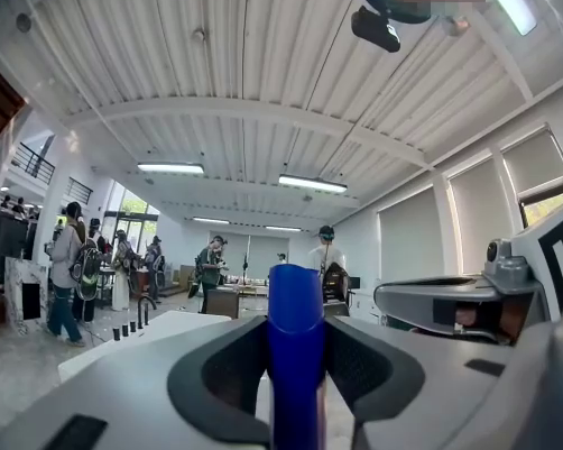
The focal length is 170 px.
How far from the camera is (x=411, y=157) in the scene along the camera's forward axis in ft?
6.51

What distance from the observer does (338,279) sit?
1.81 m

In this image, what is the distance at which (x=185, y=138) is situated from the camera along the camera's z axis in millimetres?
2353

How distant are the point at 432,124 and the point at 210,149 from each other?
3295 mm

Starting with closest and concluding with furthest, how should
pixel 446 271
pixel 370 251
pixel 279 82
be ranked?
1. pixel 279 82
2. pixel 446 271
3. pixel 370 251

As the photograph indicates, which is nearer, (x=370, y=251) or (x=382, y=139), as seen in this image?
(x=382, y=139)

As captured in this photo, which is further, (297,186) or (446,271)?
(297,186)

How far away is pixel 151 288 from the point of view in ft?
12.97

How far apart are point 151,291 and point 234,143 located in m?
4.49

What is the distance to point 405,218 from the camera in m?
2.84

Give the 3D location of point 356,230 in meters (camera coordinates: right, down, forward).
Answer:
(2.032, 0.143, 4.355)

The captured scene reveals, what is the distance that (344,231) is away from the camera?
4.93 meters

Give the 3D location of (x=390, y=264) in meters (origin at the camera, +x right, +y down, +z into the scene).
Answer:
(2.300, 0.818, 3.099)

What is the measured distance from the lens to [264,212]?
5192mm

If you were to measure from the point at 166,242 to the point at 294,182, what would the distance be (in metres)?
5.29

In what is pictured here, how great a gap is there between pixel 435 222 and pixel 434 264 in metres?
0.69

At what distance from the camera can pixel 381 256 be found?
3388mm
